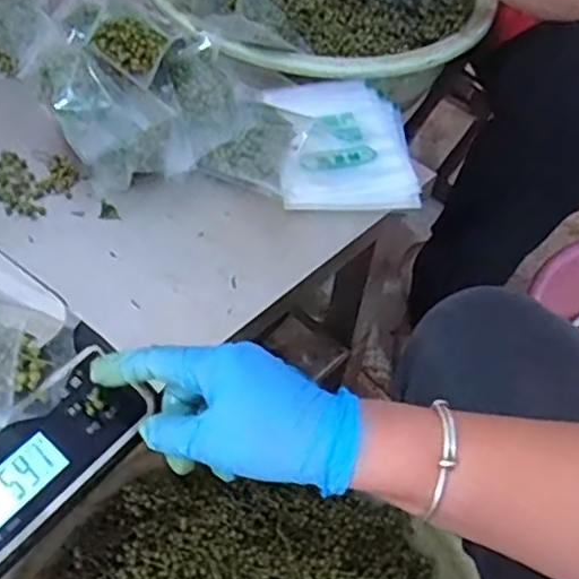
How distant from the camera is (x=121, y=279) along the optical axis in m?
0.519

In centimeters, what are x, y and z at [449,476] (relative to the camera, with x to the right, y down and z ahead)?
(8.0, 9.4, 35.5)

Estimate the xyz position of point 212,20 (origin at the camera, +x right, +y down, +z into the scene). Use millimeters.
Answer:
(-72, -250, 665)

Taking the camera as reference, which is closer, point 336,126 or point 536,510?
point 536,510

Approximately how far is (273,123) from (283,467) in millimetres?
315

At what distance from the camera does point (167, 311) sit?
50.4cm

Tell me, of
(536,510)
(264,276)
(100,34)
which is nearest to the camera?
(536,510)

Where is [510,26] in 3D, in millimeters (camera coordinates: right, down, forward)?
(229, -273, 745)

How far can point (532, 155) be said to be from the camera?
0.815 m

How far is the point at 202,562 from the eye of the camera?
1.710 feet

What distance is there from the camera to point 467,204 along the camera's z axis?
90.8 cm

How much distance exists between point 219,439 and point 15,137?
1.214 feet

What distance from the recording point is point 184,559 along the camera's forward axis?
520mm

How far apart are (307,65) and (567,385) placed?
37.6 cm

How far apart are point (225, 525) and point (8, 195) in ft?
1.027

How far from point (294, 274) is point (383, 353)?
506mm

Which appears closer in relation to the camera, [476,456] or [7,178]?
[476,456]

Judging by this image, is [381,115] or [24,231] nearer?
[24,231]

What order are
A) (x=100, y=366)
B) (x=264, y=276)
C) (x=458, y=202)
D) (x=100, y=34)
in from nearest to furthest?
(x=100, y=366) < (x=264, y=276) < (x=100, y=34) < (x=458, y=202)

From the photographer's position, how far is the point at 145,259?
0.532 meters

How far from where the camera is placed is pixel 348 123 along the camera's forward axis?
0.632m

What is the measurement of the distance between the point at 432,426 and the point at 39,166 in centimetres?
39.7

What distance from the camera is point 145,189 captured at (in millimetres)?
573
